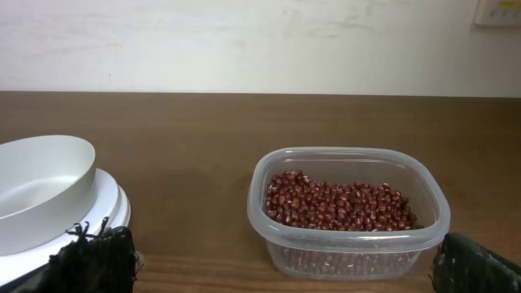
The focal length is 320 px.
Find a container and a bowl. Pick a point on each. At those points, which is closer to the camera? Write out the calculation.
Container: pixel (327, 255), depth ≈ 24.0 cm
Bowl: pixel (39, 169), depth ≈ 30.9 cm
Compare the depths: 24.0 < 30.9
Answer: container
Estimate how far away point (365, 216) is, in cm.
27.5
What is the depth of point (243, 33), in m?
0.574
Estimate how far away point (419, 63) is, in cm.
59.9
